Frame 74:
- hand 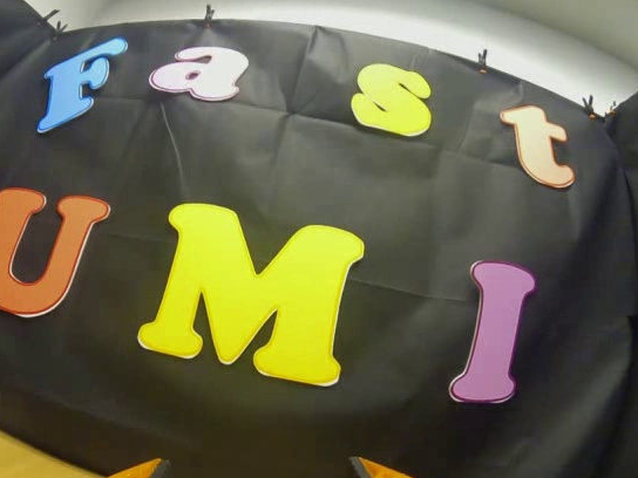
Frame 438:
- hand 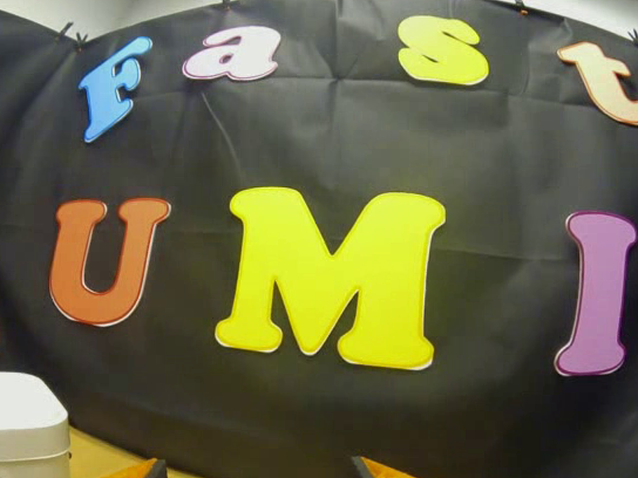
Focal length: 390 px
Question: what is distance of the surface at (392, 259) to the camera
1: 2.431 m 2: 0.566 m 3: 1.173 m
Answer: 2: 0.566 m

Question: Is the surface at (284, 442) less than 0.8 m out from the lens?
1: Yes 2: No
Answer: 1: Yes

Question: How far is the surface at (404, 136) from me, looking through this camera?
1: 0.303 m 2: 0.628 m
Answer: 2: 0.628 m

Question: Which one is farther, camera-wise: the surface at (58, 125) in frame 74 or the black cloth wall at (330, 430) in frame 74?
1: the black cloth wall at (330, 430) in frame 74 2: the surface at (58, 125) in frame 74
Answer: 2: the surface at (58, 125) in frame 74

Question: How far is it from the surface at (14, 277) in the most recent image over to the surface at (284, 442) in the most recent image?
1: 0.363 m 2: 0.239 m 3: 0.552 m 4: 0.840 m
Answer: 4: 0.840 m

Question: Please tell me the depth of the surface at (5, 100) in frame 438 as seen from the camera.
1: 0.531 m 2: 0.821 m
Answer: 2: 0.821 m

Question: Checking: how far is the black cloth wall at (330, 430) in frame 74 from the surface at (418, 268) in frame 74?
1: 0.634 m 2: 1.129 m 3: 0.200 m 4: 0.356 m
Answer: 4: 0.356 m

